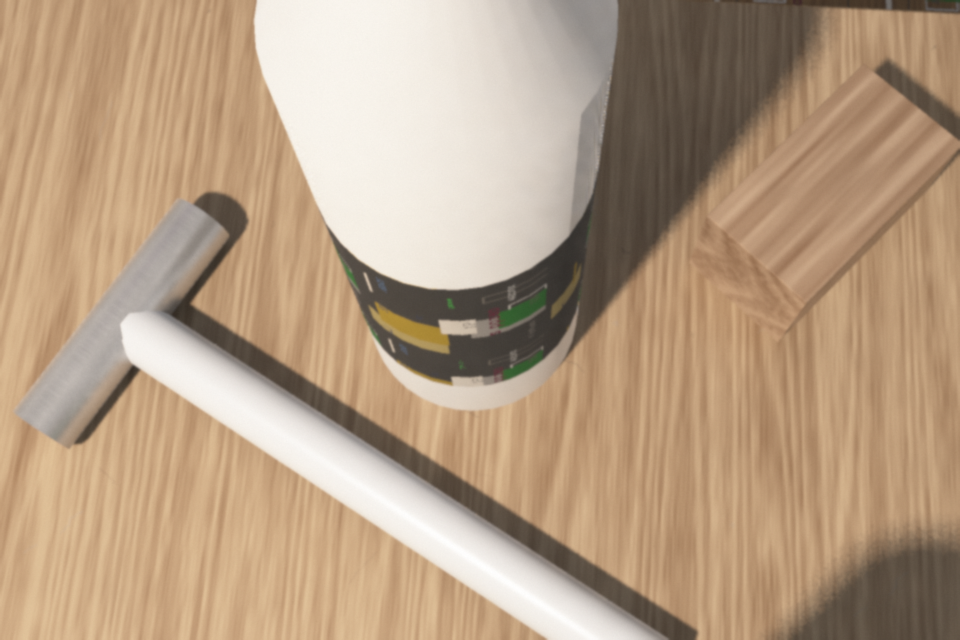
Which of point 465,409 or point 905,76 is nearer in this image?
point 465,409

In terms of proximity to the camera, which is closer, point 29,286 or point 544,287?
point 544,287

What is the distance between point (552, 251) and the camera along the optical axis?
35.3cm

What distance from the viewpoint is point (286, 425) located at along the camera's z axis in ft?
1.554

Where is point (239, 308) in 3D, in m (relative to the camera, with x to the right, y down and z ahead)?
(-0.103, -0.005, 0.516)

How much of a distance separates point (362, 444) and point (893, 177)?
232 mm

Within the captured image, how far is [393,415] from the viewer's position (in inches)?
19.67

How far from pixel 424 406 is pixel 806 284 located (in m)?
0.161

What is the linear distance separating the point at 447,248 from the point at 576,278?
4.12 inches

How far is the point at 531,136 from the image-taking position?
275 mm

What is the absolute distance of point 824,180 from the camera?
0.467 m

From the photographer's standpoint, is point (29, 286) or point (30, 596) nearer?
point (30, 596)

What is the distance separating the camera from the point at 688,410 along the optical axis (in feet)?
1.627

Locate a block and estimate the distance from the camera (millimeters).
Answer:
[821, 201], 465 millimeters

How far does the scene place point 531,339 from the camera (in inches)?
16.70

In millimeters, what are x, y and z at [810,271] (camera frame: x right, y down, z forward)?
(125, -18, 456)

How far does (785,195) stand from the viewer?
466 mm

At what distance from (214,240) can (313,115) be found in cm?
24.1
